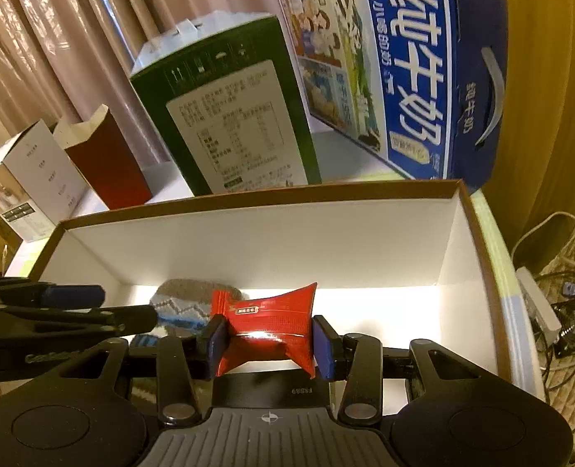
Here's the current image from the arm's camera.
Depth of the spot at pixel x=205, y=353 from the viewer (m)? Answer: 0.096m.
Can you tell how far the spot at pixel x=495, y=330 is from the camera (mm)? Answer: The depth is 109mm.
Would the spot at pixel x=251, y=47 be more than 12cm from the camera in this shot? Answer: yes
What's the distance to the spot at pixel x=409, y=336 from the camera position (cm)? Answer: Looks like 22.0cm.
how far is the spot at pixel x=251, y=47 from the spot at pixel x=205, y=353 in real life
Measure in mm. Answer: It's about 219mm.
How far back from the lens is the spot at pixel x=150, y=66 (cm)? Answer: Roughly 19.4cm from the viewpoint.
